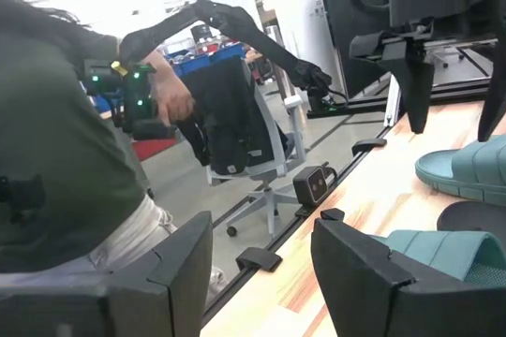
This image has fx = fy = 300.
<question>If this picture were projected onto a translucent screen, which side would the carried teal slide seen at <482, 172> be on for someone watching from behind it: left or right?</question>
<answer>Left.</answer>
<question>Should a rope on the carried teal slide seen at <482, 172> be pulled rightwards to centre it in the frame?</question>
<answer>No.</answer>
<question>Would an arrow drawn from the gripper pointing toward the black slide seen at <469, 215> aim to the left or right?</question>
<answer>Right.</answer>
